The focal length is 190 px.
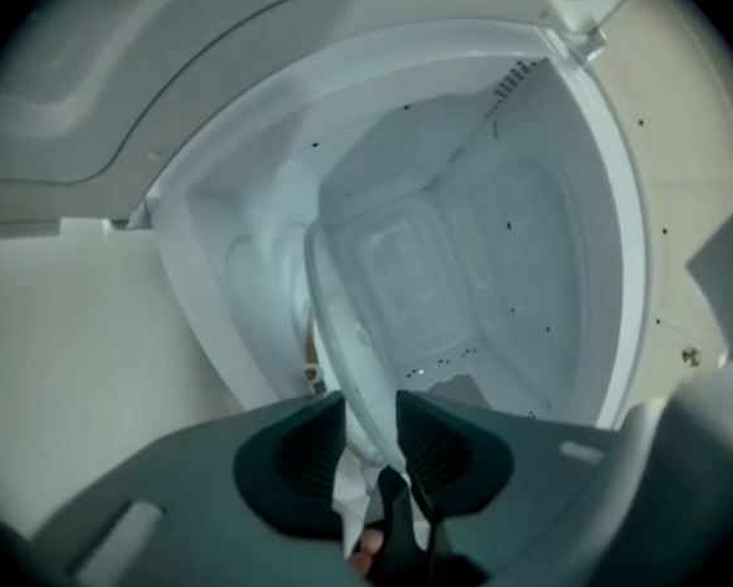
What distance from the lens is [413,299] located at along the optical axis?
27.3 centimetres

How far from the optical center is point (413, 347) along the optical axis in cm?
28.0

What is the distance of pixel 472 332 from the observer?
0.28 metres

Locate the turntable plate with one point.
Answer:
[345,331]

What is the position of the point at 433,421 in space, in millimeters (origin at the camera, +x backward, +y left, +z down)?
(-66, -27, 51)

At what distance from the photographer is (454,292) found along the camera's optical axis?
0.27m

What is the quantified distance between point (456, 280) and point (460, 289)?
0.01 m

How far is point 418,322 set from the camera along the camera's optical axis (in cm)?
27.7

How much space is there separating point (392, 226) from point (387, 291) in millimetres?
91

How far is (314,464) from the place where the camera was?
0.06 metres

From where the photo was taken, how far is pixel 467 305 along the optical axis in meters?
0.27

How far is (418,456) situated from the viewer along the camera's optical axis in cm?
7.3

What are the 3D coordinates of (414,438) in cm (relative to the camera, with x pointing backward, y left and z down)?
(-7.8, -2.4, 7.0)
